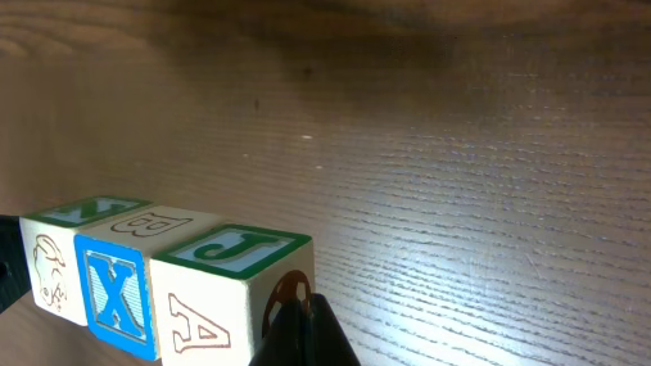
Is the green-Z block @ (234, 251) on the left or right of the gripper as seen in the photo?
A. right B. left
B
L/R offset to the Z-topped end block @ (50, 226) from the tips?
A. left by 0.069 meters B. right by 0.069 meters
A
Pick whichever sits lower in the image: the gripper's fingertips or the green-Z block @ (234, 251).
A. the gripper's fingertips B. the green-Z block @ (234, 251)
A
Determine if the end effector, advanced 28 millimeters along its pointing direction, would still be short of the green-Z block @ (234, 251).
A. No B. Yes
A
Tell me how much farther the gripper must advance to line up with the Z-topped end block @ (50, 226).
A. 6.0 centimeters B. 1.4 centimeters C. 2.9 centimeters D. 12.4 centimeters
C
